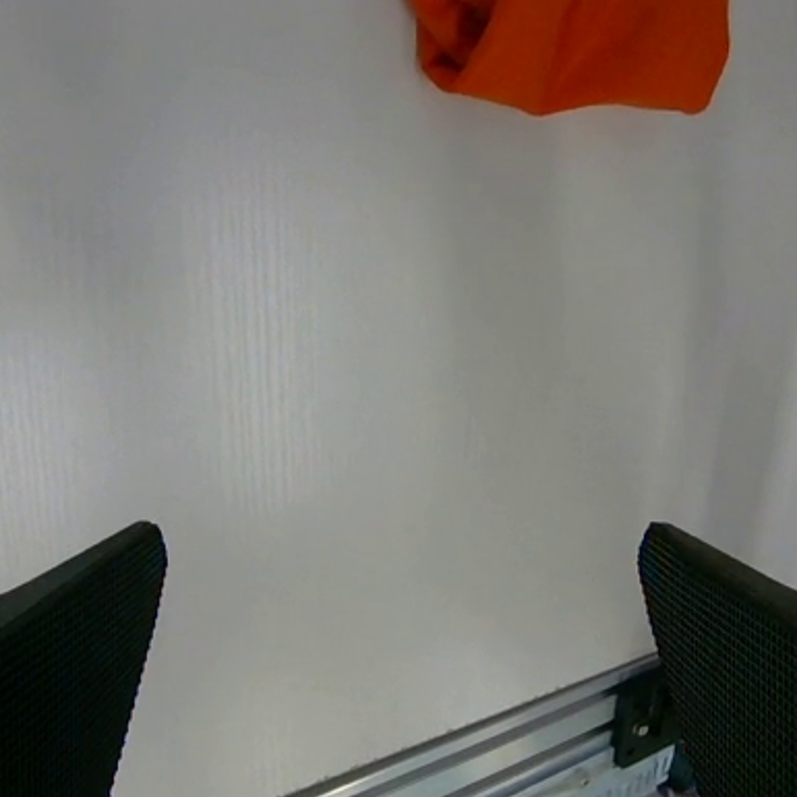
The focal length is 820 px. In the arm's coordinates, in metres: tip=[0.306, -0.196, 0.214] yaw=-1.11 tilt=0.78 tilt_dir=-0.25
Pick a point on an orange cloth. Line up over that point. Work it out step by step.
Orange cloth: pixel (543, 27)
Where the gripper would land: (118, 349)
Gap right in the image ~ 0.163 m
Gap up in the image ~ 0.120 m
Image right, in the arm's axes = (cos(yaw), sin(yaw)) = (cos(-1.11), sin(-1.11)) = (0.445, -0.896)
Image up, in the arm's axes = (-sin(yaw), cos(yaw)) = (0.896, 0.445)
Move = gap right * image right + gap up * image up = 0.163 * (0.445, -0.896) + 0.120 * (0.896, 0.445) = (0.180, -0.093) m
Goal = tip + move = (0.306, -0.196) + (0.180, -0.093) = (0.486, -0.289) m
Length of the move = sqrt(0.180**2 + (-0.093)**2) = 0.203 m
Lined up to begin with (within 0.02 m)? 0.203 >= 0.02, so no
